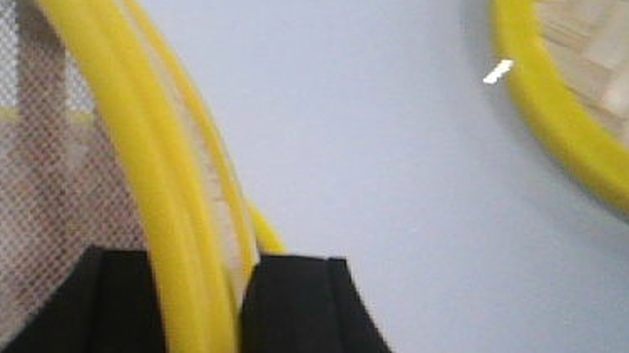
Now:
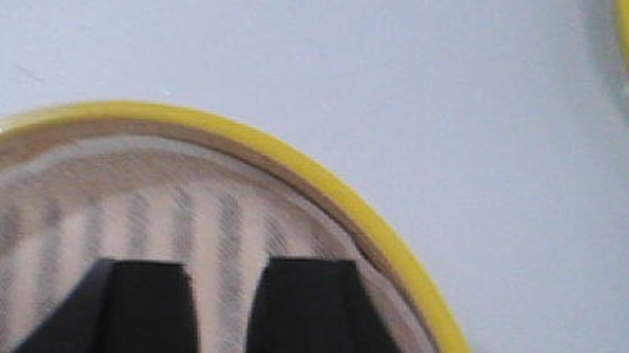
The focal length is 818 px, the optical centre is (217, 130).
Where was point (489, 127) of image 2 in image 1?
[371, 96]
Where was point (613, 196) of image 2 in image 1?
[474, 167]
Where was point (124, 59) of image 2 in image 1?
hidden
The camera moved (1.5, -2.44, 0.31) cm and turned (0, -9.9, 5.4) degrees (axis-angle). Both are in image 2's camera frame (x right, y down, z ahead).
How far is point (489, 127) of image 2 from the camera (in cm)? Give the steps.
In image 1: (371, 96)
Lens distortion: small
Without the rotation = (371, 96) rotated by (0, 9.9, -5.4) degrees = (519, 72)
Disparity in y = 72 - 127 = -55 px
Pixels from centre = 72 - 130 = -58 px
Depth = (focal length * move down - pixels from centre * move ahead) / disparity = (818 * (-2.44) - (-58) * 0.31) / (-55) = (-1995.92 - (-17.98)) / (-55) = -1977.94 / (-55) = 36.0 cm
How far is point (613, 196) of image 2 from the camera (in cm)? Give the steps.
In image 1: (474, 167)
Lens distortion: small
Without the rotation = (474, 167) rotated by (0, 9.9, -5.4) degrees = (642, 137)
Disparity in y = 137 - 196 = -59 px
Pixels from centre = 137 - 130 = 7 px
Depth = (focal length * move down - pixels from centre * move ahead) / disparity = (818 * (-2.44) - 7 * 0.31) / (-59) = (-1995.92 - 2.17) / (-59) = -1998.09 / (-59) = 33.9 cm
